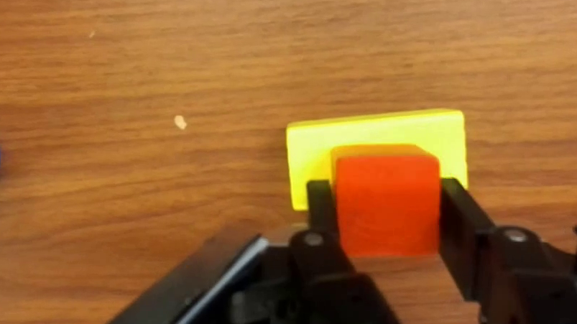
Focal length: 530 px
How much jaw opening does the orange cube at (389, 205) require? The orange cube at (389, 205): about 3.1 cm.
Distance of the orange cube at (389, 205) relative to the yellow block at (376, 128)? About 3.1 cm.
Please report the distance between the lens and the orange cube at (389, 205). About 15.7 cm.
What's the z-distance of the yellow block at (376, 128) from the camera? 17.6 cm.
